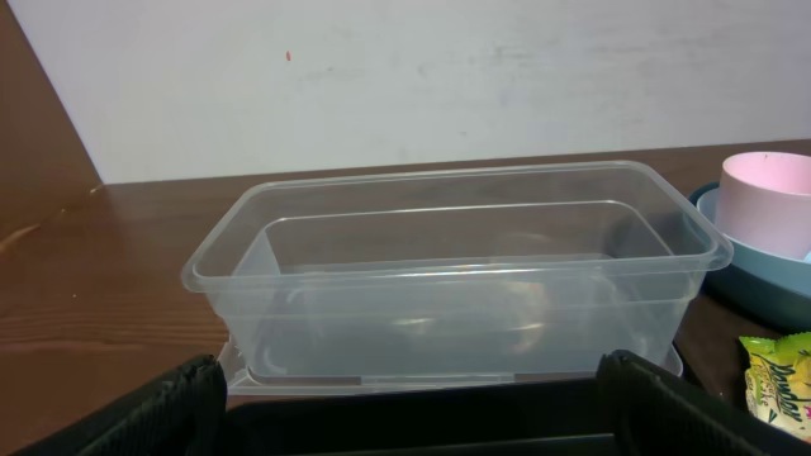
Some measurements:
### If the gripper needs to reach the yellow-green snack wrapper near <778, 373>, does it go left or right from the camera's viewpoint?
a) right b) left
a

### Should a rope on the yellow-green snack wrapper near <778, 373> be pulled leftwards to centre it in the frame?
a) yes b) no
a

